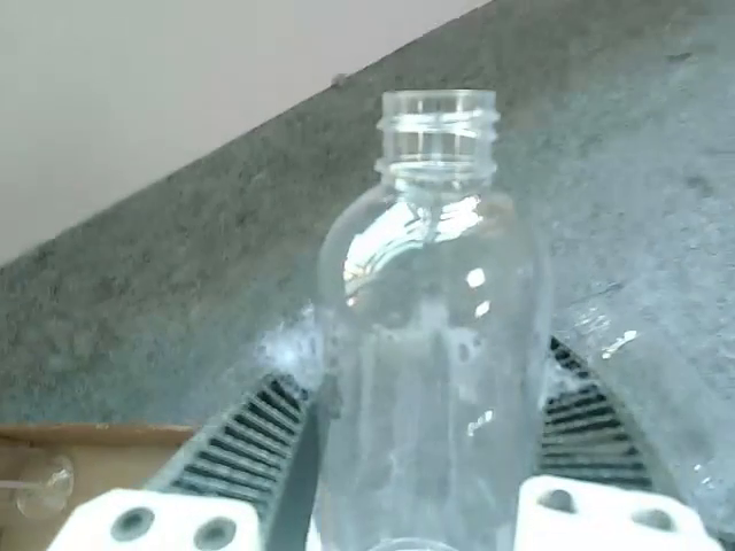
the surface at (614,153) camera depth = 359 millimetres
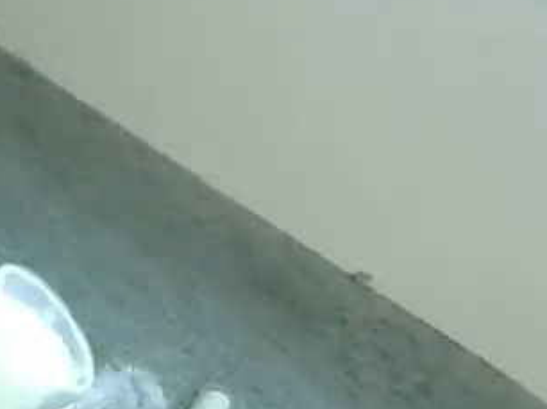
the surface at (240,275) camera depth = 470 millimetres
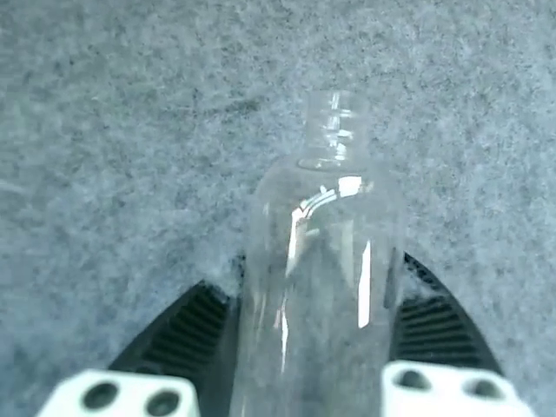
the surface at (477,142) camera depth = 147 millimetres
